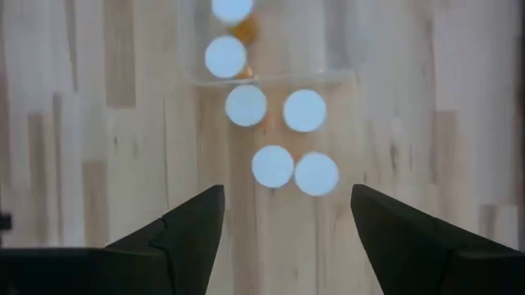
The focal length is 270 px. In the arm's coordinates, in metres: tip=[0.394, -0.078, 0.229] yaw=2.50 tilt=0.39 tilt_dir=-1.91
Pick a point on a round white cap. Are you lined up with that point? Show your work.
Round white cap: pixel (272, 162)
Going straight down, the gripper lands at: (293, 168)
Gap right in the picture ≈ -0.022 m
Gap up in the picture ≈ 0.006 m
Picture right, in the arm's axes = (cos(yaw), sin(yaw)) = (cos(2.50), sin(2.50)) = (-0.801, 0.598)
Picture up, in the arm's axes = (-sin(yaw), cos(yaw)) = (-0.598, -0.801)
Move = gap right * picture right + gap up * picture up = -0.022 * (-0.801, 0.598) + 0.006 * (-0.598, -0.801) = (0.014, -0.018) m
Target = tip + move = (0.394, -0.078) + (0.014, -0.018) = (0.408, -0.096) m
Length of the move = sqrt(0.014^2 + (-0.018)^2) = 0.023 m
Lined up (within 0.02 m)? 0.023 >= 0.02, so no
